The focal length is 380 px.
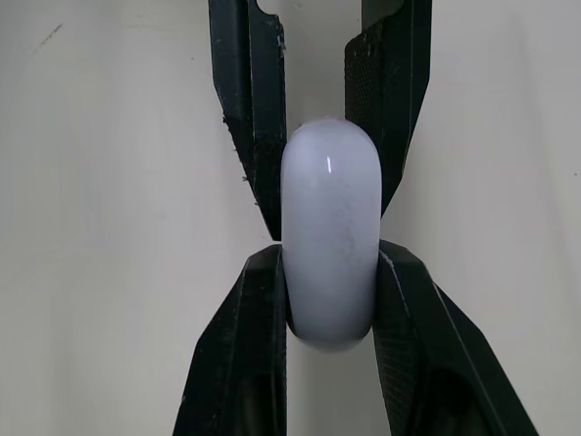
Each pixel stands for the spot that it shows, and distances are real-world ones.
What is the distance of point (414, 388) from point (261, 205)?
5.2 centimetres

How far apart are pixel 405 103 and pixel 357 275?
40 millimetres

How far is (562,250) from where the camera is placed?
0.657 ft

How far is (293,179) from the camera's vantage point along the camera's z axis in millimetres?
76

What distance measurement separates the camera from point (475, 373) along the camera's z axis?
6.0cm

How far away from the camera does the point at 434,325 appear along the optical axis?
0.211ft

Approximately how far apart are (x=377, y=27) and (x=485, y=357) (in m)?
0.070

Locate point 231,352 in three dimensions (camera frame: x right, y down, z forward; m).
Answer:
(-0.010, 0.022, 0.064)

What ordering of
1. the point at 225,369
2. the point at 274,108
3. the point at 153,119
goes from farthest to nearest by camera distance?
the point at 153,119 > the point at 274,108 > the point at 225,369

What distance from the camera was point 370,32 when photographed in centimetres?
8.8

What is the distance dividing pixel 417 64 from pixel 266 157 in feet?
0.129

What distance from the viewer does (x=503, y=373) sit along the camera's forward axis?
6.1 cm

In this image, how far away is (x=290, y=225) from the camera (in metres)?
0.078

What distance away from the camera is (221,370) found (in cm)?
6.2

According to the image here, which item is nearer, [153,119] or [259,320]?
[259,320]

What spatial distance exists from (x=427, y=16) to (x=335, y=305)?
6.5 cm

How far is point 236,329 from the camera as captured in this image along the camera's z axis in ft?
0.218

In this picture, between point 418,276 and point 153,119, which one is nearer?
point 418,276

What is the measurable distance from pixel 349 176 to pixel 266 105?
2.6cm

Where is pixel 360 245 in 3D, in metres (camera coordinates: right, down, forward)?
(0.014, 0.005, 0.076)

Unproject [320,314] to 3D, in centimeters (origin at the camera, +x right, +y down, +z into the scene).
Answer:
(0.6, 2.0, 7.8)

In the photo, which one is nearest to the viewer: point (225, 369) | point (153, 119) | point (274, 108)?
point (225, 369)

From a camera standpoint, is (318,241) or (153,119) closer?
(318,241)
